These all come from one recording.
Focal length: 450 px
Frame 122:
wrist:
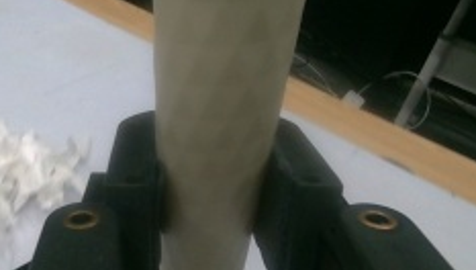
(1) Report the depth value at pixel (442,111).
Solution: 180.0 centimeters
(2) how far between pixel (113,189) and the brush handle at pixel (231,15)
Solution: 3.5 centimeters
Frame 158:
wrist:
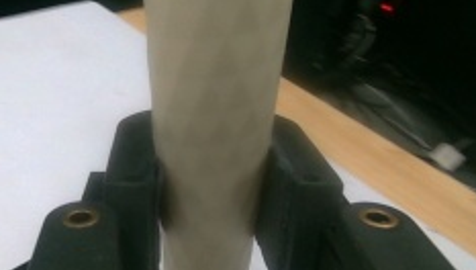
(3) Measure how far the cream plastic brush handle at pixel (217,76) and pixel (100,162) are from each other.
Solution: 23.1 centimeters
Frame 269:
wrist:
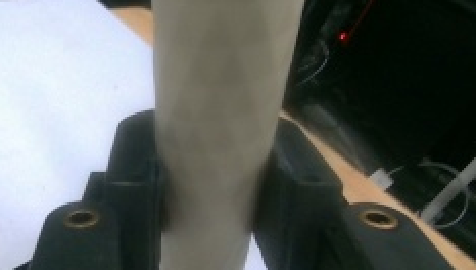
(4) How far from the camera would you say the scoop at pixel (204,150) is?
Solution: 7.9 centimeters
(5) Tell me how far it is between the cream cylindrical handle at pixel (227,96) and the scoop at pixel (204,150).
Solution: 1.2 centimeters
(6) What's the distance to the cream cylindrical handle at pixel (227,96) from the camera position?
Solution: 7.3 centimeters
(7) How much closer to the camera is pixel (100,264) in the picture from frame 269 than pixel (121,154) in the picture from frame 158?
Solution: 2.5 centimeters
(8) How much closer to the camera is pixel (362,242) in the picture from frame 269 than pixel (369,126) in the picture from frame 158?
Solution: 163.2 centimeters
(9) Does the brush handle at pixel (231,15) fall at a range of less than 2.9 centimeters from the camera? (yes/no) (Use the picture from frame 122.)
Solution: No
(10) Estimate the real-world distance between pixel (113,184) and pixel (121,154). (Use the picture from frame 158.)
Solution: 1.1 centimeters
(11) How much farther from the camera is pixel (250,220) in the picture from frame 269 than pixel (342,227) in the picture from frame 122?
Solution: 2.2 centimeters
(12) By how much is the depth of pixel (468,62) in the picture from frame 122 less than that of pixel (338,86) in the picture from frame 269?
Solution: 48.7 centimeters
